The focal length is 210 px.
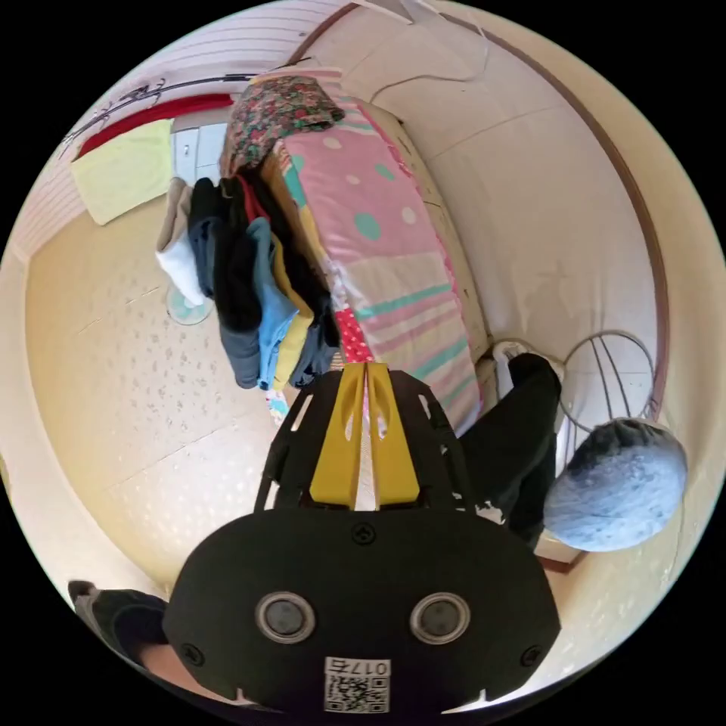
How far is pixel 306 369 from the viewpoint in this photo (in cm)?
58.0

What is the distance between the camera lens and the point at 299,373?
1.907 feet

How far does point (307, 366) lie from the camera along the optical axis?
1.881 feet

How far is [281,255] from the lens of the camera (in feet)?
1.362

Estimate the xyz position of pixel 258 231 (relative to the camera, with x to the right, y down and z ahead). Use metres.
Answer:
(-0.234, -0.318, 0.382)

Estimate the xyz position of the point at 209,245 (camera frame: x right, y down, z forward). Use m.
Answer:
(-0.347, -0.288, 0.356)

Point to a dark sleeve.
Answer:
(121, 612)

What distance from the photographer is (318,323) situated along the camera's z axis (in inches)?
19.32

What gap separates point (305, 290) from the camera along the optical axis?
1.510ft

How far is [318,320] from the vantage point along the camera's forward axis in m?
0.486

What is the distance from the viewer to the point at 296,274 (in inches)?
17.86

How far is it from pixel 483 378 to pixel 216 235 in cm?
101.7
